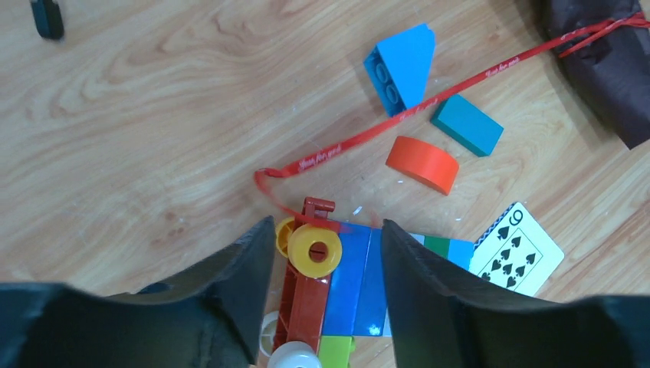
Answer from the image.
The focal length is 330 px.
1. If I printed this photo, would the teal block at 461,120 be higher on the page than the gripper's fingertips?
yes
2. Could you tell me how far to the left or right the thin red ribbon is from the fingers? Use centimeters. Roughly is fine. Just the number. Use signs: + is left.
-20
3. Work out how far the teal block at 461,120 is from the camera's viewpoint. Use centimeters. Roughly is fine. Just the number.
24
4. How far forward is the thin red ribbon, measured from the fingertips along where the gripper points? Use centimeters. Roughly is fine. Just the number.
16
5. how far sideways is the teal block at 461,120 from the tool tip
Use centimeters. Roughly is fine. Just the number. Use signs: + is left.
-10
